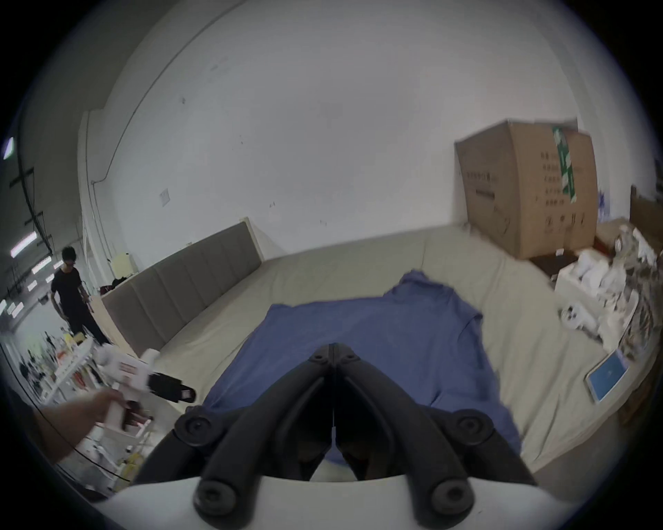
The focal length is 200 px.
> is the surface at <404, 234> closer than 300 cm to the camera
yes
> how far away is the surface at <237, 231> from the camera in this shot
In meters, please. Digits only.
1.30
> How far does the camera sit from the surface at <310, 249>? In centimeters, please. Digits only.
138
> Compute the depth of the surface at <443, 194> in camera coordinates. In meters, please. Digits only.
1.01
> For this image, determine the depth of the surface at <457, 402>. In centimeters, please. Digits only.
24
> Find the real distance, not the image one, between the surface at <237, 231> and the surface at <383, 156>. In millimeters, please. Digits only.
1096
